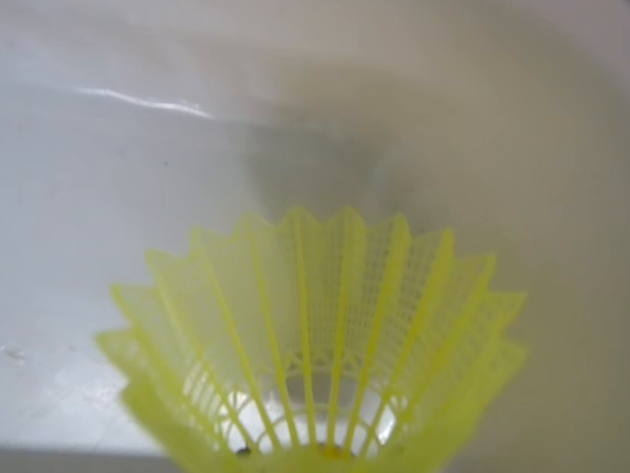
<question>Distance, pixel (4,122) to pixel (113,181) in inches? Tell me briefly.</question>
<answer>Best guess: 0.9 inches.</answer>
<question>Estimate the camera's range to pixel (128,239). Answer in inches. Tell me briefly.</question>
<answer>That's 3.7 inches.</answer>
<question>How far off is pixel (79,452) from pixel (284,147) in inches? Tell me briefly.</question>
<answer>Just about 4.0 inches.</answer>
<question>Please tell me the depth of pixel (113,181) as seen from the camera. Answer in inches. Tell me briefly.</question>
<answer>About 3.5 inches from the camera.</answer>
